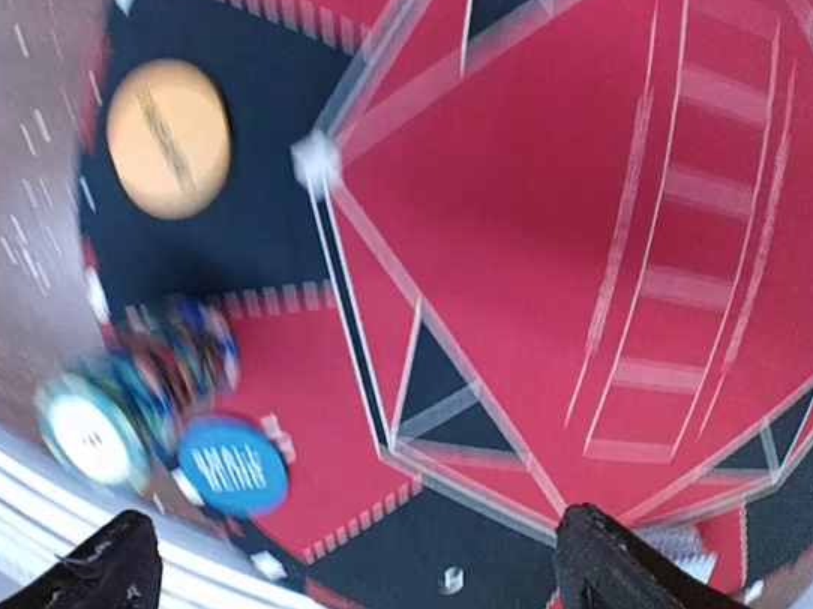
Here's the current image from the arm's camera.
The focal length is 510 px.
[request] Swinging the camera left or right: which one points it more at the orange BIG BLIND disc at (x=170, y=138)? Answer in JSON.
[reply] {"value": "left"}
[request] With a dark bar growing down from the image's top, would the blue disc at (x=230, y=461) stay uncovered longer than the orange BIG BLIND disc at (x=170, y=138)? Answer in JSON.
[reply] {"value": "yes"}
